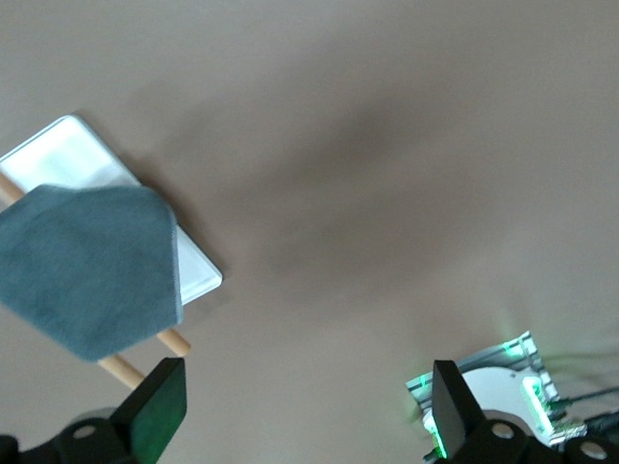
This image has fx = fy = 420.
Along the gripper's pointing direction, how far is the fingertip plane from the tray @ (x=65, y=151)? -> 10.3 in.
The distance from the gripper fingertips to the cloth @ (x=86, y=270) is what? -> 11.2 in.
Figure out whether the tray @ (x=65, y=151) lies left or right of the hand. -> Left.
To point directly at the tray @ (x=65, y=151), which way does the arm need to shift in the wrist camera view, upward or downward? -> Up.
